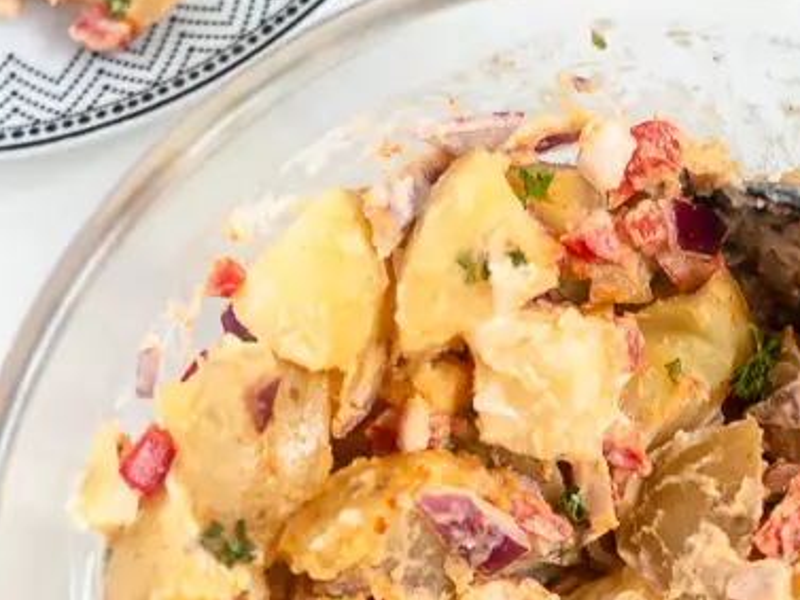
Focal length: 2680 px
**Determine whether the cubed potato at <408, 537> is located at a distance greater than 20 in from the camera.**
No

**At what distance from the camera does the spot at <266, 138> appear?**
Close to 16.7 in.

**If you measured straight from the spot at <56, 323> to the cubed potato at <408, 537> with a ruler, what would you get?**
It comes to 2.6 in.

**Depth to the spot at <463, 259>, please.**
About 15.7 in from the camera.

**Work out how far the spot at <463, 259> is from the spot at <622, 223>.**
About 1.2 in apart.

